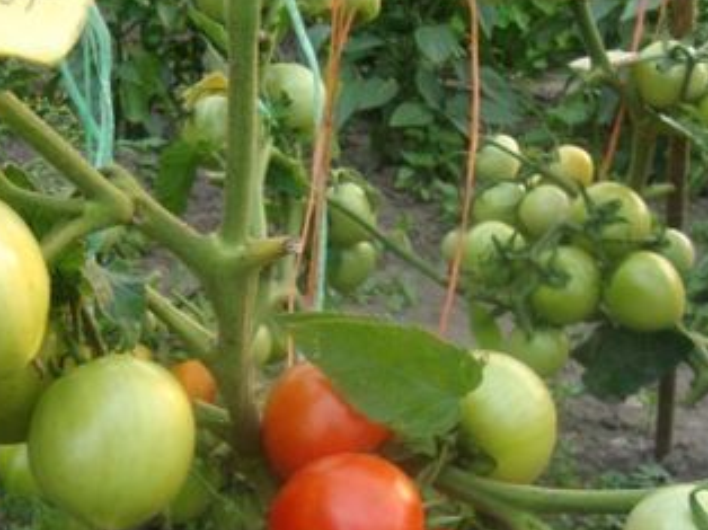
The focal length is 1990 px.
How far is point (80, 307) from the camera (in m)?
0.76
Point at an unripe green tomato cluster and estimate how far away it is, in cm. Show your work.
Location: (564, 253)
Endpoints: (472, 206), (682, 314)
Size in the image = √((682 − 472)² + (314 − 206)²) = 236 px
Physical size ≈ 13.3 cm
Depth = focal length × physical size ÷ size in the image = 1990 × 13.3 ÷ 236 = 112.1 cm
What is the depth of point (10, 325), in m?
0.65
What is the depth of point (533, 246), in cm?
110.7
